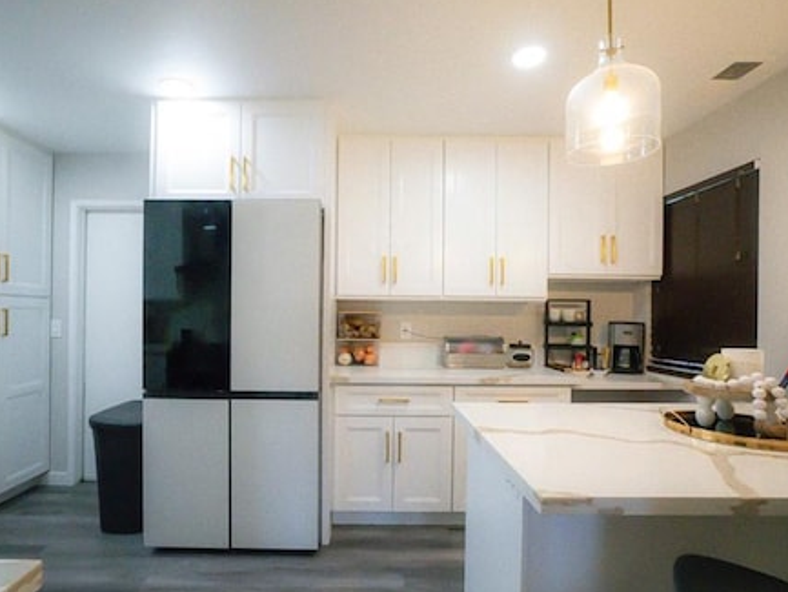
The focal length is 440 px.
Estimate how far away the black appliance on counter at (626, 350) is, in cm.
303.8
